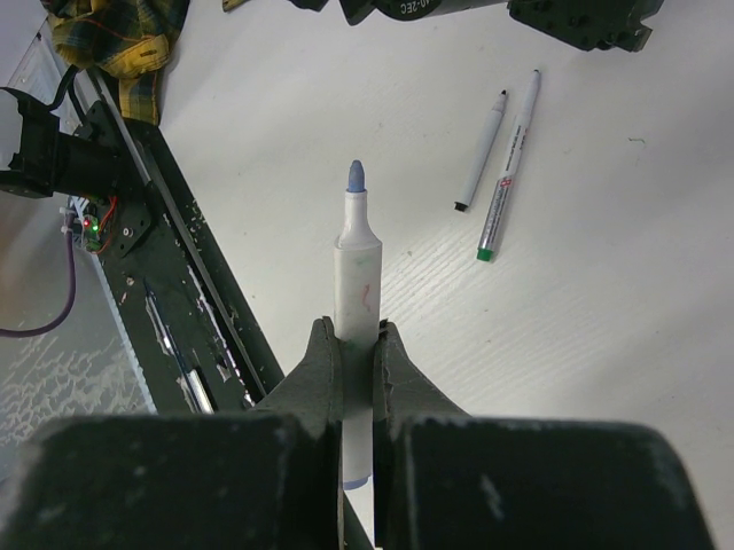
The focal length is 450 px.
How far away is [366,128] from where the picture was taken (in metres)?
0.36

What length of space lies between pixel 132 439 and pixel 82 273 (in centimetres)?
59.4

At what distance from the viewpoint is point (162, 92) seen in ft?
1.60

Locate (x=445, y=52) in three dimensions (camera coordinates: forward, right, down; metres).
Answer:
(0.329, 0.058, -0.166)

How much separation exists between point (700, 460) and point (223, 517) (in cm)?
29.5

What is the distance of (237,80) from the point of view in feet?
1.42

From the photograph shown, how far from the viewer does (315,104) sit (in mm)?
384

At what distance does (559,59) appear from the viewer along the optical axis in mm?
290

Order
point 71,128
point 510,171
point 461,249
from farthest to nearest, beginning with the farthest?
point 71,128
point 461,249
point 510,171

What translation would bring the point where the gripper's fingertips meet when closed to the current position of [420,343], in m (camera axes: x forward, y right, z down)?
(0.173, 0.040, 0.031)

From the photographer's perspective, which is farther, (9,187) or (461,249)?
(9,187)

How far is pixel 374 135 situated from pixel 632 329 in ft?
0.74

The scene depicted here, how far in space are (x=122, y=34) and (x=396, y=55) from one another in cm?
32.9

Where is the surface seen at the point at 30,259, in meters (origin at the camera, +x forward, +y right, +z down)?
(0.594, -0.451, -0.023)

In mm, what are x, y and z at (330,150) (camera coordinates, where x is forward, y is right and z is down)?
(373, -30, -105)

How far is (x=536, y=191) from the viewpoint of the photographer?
0.29 metres

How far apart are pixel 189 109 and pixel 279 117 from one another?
126 mm

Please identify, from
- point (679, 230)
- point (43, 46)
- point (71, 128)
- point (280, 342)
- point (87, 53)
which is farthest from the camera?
point (43, 46)

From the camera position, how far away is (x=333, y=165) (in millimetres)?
371

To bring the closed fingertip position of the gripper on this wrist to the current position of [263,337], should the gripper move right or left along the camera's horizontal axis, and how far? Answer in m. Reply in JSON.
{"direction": "left", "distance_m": 0.091}

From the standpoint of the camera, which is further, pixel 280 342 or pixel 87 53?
pixel 87 53

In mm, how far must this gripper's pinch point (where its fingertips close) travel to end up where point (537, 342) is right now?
176

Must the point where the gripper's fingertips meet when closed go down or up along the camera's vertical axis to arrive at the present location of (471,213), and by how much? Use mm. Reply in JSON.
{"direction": "up", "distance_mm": 60}

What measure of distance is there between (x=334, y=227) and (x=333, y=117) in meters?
0.09

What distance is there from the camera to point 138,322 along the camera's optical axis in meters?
0.47

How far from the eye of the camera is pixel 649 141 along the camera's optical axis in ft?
0.86

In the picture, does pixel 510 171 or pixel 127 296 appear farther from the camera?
pixel 127 296
